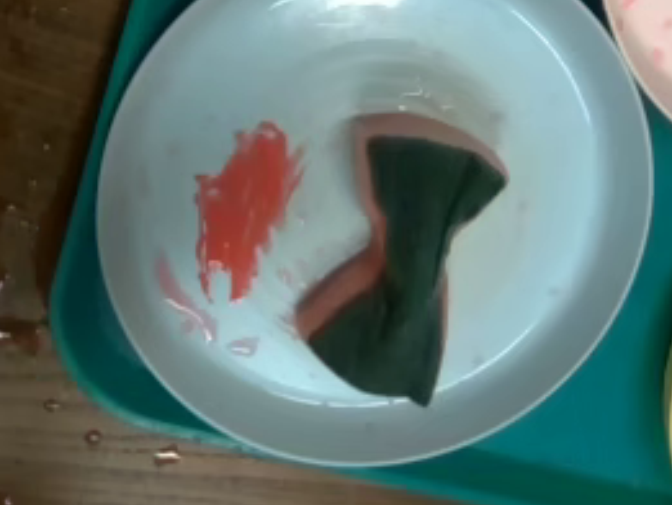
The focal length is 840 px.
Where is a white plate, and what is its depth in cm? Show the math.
Pixel: (384, 19)
Endpoints: (99, 197), (647, 197)
Size in the image = 647 - 99 = 548 px
Real size ≈ 18.7 cm
Distance = focal length * real size / size in the image = 840 * 18.7 / 548 = 28.7 cm
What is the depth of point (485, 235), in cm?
30.4
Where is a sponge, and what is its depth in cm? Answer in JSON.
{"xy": [431, 173], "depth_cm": 26.4}
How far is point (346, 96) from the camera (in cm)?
28.3
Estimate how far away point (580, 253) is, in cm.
30.7
